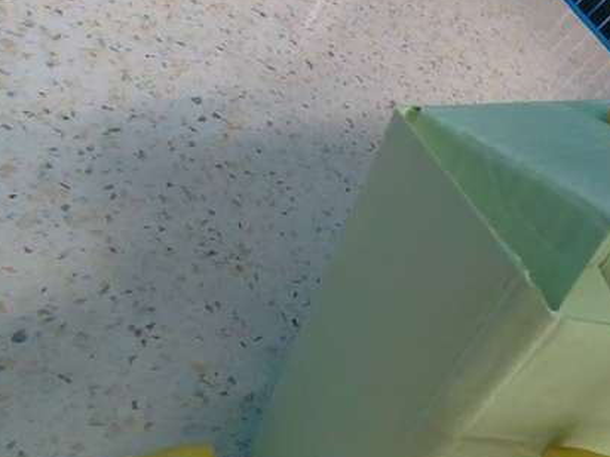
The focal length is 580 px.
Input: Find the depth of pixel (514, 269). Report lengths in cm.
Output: That's 7.0 centimeters.
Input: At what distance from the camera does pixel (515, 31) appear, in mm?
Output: It's 447 millimeters away.
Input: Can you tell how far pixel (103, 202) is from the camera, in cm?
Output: I'd estimate 17.8 centimeters.
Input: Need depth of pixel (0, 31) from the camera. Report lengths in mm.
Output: It's 196 millimeters away.
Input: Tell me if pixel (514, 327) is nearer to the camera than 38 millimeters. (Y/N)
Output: N.
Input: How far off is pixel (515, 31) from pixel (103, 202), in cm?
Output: About 38.0 centimeters apart.
